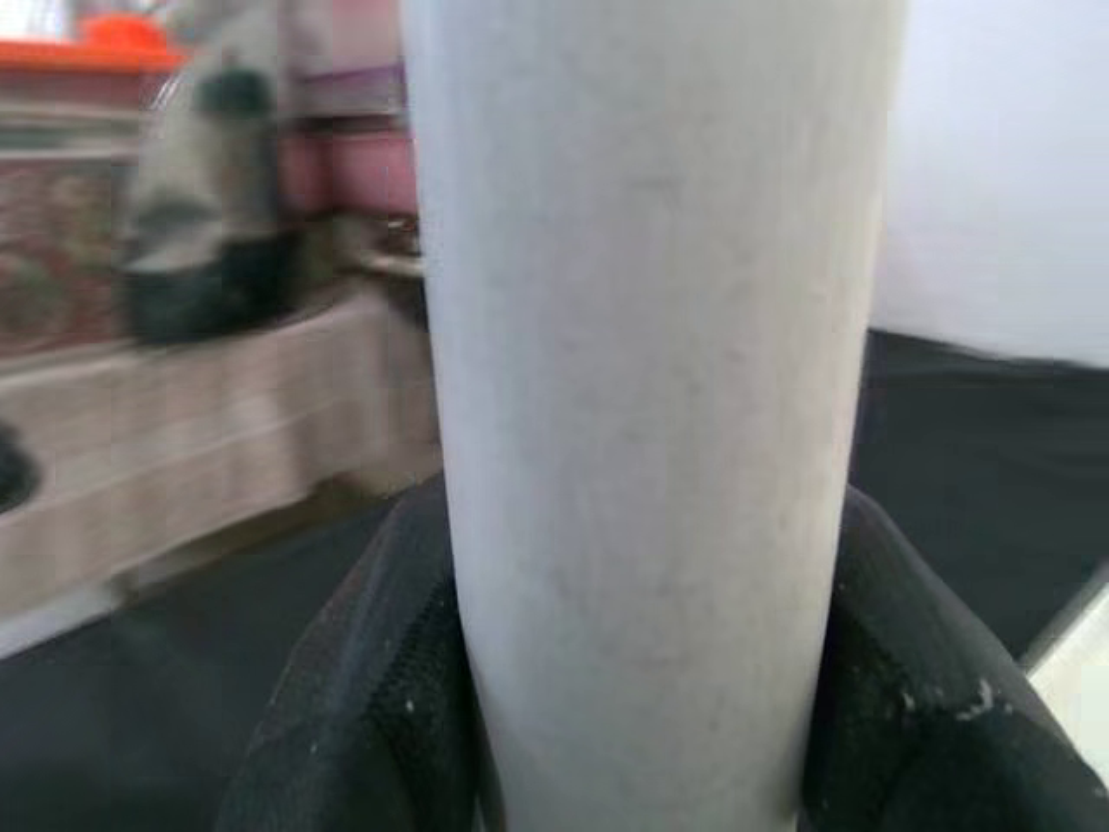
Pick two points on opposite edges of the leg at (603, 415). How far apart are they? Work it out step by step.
Actual span ≈ 3.4 cm
Edges: (441, 415), (855, 415)
Span in pixels = 855 - 441 = 414 px
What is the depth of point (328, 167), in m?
0.790
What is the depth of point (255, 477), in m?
0.722
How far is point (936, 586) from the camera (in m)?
0.064
